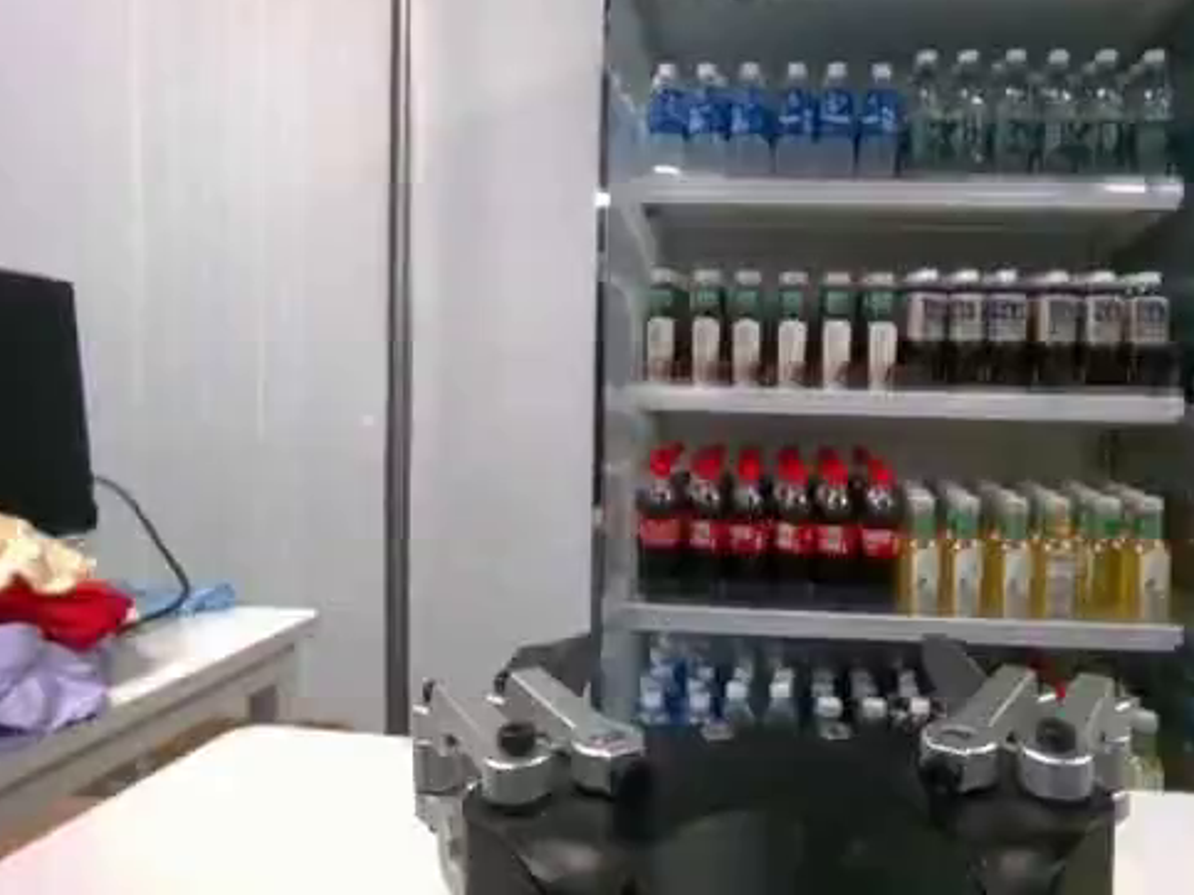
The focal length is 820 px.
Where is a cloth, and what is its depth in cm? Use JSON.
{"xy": [8, 686], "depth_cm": 69.2}
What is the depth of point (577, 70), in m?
1.95
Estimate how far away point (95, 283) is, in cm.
208.3
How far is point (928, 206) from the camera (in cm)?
133.9
